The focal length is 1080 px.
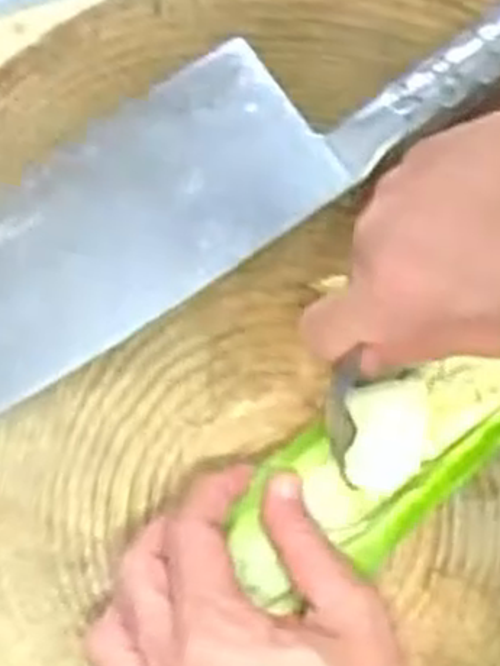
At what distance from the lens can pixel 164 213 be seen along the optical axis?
496 millimetres

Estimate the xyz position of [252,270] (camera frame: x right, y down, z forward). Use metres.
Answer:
(0.002, -0.028, 0.484)

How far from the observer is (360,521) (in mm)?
425

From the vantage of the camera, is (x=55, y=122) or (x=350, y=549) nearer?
(x=350, y=549)

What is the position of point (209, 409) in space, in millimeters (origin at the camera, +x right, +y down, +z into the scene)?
(-17, 33, 468)

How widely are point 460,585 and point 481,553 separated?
1.6cm

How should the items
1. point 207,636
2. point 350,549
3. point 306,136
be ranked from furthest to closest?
point 306,136
point 350,549
point 207,636

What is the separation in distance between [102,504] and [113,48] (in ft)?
0.701

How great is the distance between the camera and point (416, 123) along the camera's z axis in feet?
1.524

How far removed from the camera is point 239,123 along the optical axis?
493 millimetres

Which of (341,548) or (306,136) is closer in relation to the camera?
(341,548)

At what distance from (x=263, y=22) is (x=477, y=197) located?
20.3cm

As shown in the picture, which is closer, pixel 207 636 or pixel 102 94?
pixel 207 636

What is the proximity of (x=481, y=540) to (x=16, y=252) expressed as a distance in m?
0.237

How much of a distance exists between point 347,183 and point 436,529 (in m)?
0.157

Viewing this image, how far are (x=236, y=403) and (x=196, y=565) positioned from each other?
0.298 ft

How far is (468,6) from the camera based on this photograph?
0.498m

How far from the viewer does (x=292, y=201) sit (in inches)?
19.32

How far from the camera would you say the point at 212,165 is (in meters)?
0.494

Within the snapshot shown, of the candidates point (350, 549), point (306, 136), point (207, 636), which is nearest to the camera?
point (207, 636)

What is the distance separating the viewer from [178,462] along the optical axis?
1.519ft

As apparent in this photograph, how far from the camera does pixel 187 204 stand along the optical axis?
1.629 feet

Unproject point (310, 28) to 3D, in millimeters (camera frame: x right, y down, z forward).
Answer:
(29, -145, 511)
